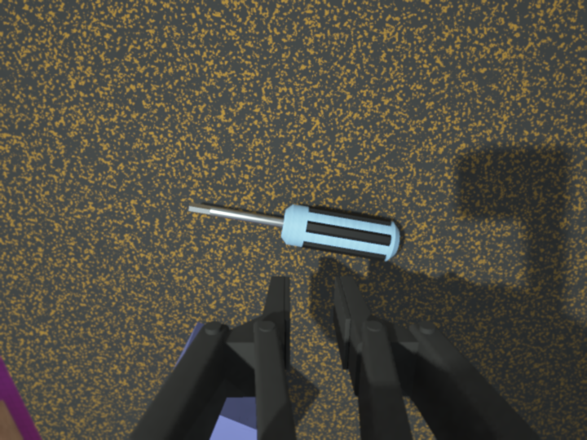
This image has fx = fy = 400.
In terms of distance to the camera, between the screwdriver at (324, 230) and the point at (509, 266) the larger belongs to the point at (509, 266).
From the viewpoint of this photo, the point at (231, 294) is 0.212m away.
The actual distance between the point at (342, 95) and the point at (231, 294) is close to 0.114m.
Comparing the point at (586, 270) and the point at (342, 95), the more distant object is the point at (586, 270).
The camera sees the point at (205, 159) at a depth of 0.188m.
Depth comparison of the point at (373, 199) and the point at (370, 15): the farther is the point at (373, 199).
